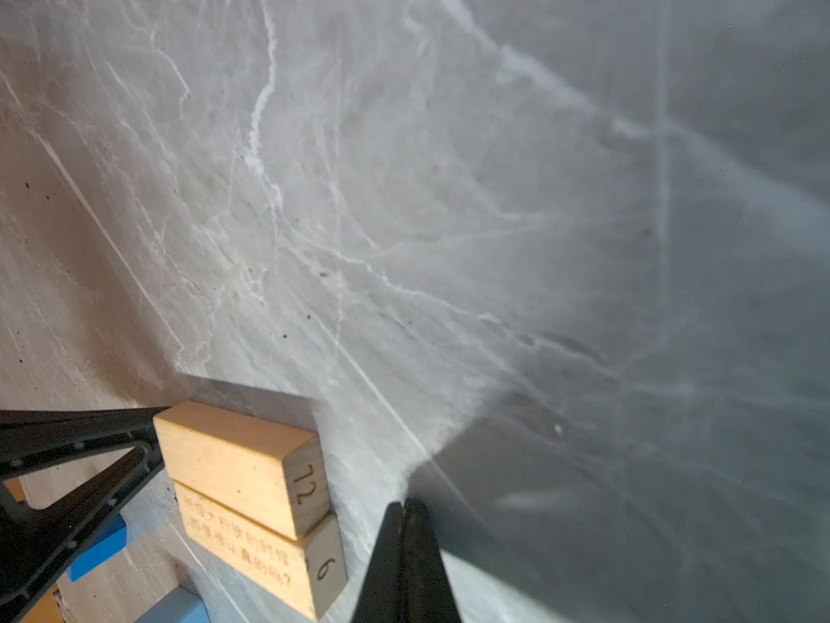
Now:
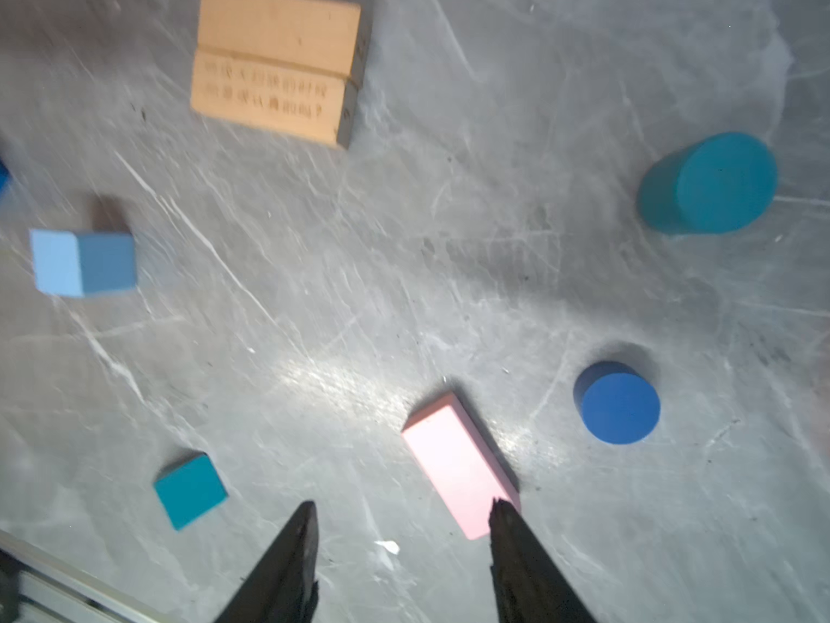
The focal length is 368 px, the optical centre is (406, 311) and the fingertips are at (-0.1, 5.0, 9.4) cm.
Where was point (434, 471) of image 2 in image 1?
out of view
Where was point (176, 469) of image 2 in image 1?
out of view
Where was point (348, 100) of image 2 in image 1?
[312, 568]
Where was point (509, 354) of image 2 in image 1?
out of view
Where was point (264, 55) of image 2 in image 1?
[219, 501]
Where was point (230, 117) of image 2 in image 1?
[216, 554]
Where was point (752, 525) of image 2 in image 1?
out of view
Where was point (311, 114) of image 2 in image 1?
[282, 580]
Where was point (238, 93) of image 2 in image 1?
[215, 533]
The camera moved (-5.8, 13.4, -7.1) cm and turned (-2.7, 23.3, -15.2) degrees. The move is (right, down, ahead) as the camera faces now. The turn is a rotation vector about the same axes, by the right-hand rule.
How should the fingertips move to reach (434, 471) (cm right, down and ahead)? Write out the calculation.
Match in image 1: out of view, so can't triangulate
Depth: about 17.5 cm
Right of the camera: about 1.4 cm
Down from the camera: about 7.1 cm
From the fingertips = (right, down, depth) - fingertips = (1.4, 7.1, 17.5) - (-0.1, 5.0, 9.4) = (1.5, 2.1, 8.1) cm
Between the fingers? no
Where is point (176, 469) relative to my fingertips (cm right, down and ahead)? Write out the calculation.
Match in image 1: out of view, so can't triangulate
Depth: about 22.0 cm
Right of the camera: about -13.8 cm
Down from the camera: about 8.9 cm
From the fingertips = (right, down, depth) - fingertips = (-13.8, 8.9, 22.0) - (-0.1, 5.0, 9.4) = (-13.7, 3.9, 12.6) cm
Between the fingers? no
